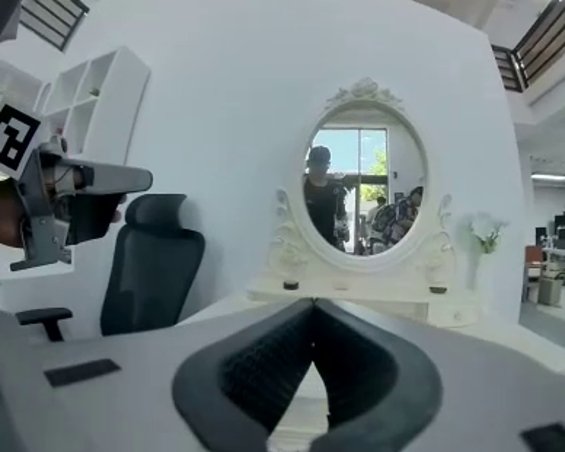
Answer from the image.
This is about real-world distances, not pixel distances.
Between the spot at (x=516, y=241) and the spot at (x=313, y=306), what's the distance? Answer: 96.7 centimeters
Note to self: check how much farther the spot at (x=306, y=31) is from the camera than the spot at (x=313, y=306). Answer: 68.6 centimeters
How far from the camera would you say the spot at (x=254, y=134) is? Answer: 84.9 centimeters
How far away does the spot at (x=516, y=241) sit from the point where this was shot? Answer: 56.0 centimeters
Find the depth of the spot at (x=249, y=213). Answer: 84.9 centimeters
